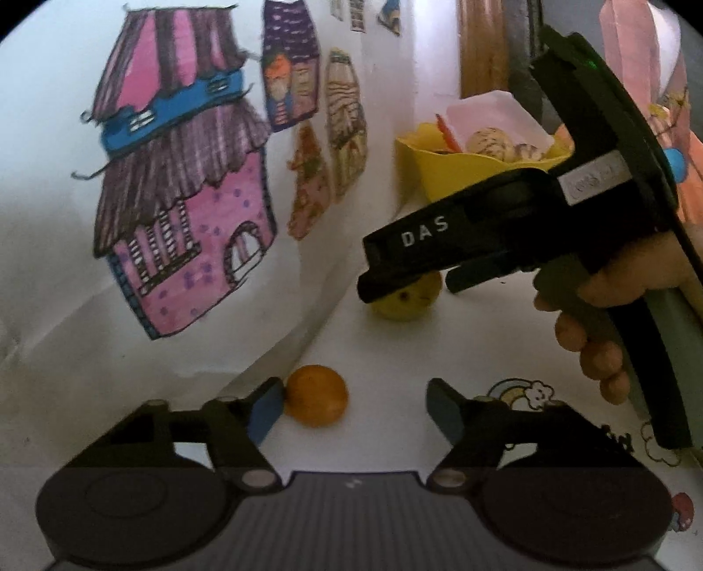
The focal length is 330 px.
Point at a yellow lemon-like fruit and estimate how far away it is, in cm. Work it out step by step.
Pixel: (406, 304)
Edge pixels: (383, 316), (442, 284)
Apparent size = √((442 − 383)² + (316 − 284)²) = 67 px
Real size ≈ 4.5 cm
Distance = focal length × real size ÷ apparent size = 330 × 4.5 ÷ 67 = 22.2 cm
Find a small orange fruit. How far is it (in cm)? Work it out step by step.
Pixel: (316, 391)
Edge pixels: (317, 365), (317, 427)
Apparent size = 427 − 365 = 62 px
Real size ≈ 3.2 cm
Distance = focal length × real size ÷ apparent size = 330 × 3.2 ÷ 62 = 17.0 cm
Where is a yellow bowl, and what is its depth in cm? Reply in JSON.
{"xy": [445, 175], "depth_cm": 31.8}
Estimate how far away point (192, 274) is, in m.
0.102
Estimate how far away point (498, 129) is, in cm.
27.3
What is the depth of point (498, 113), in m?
0.320
